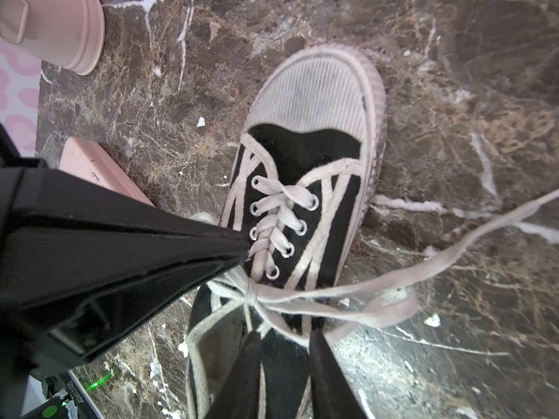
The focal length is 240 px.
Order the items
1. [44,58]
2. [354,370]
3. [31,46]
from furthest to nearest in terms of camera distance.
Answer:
[44,58]
[31,46]
[354,370]

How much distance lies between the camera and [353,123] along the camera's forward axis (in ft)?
0.387

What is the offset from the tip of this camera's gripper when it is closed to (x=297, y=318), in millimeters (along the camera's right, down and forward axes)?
(8, 3, 30)

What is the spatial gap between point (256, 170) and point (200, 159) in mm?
98

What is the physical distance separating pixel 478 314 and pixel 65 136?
0.504 m

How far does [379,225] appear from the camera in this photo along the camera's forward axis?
0.150m

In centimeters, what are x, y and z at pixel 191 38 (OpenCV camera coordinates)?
(-8.2, -15.0, 22.2)

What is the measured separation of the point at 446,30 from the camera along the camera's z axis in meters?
0.128

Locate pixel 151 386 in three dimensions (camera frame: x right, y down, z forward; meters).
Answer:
(-0.152, 0.197, 0.282)

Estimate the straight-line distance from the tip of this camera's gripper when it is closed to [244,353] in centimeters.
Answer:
2.1

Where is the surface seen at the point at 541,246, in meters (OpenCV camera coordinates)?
(0.132, 0.017, 0.114)

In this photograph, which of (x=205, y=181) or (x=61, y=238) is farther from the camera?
(x=205, y=181)

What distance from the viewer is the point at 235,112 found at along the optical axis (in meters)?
0.202

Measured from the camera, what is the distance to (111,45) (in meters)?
0.285

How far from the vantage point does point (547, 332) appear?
0.375 ft

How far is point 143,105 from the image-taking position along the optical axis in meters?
0.262

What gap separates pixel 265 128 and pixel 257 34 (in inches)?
3.69

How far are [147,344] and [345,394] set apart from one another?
0.975 ft

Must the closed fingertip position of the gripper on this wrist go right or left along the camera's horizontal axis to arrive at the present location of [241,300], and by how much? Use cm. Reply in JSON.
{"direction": "left", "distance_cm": 2.2}

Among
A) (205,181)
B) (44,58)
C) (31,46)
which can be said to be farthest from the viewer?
(44,58)

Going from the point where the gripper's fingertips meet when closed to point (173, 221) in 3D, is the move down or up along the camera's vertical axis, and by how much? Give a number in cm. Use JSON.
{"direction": "up", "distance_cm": 4.6}

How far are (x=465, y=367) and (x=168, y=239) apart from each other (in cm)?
17.2

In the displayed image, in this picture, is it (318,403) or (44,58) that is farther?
(44,58)

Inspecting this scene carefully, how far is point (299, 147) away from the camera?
0.136 m

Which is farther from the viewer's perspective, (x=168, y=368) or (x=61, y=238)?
(x=168, y=368)

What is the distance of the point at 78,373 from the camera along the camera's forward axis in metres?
0.378

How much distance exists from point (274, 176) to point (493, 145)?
11.9 centimetres
